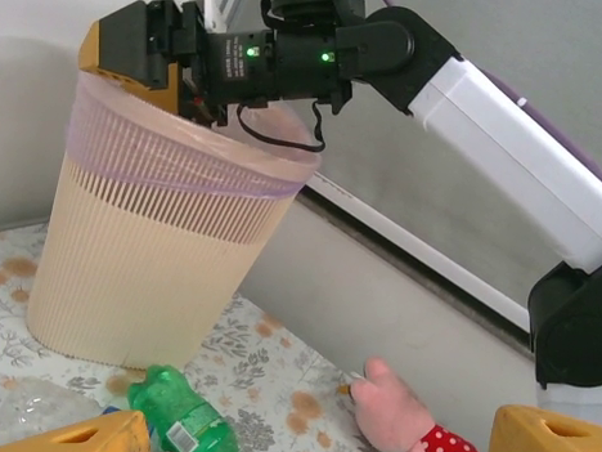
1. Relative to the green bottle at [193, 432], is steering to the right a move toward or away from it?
Away from
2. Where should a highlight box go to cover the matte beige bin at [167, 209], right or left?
Left
